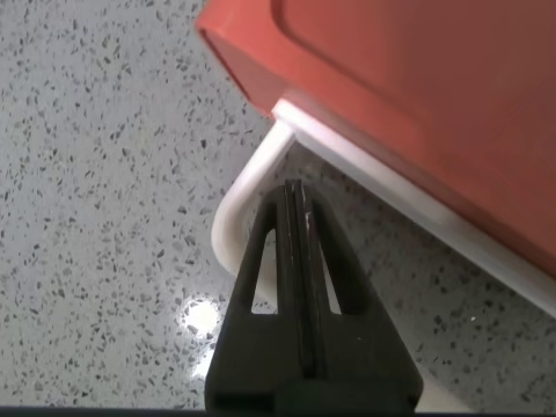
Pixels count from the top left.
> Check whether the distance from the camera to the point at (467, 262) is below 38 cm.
yes
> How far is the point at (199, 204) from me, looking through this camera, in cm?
16.7 cm
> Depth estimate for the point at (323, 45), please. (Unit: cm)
8.5 cm
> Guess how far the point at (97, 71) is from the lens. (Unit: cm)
17.4 cm
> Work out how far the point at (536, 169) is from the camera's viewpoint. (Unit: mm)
81 mm
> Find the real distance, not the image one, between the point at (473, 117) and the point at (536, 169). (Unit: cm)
1.7 cm
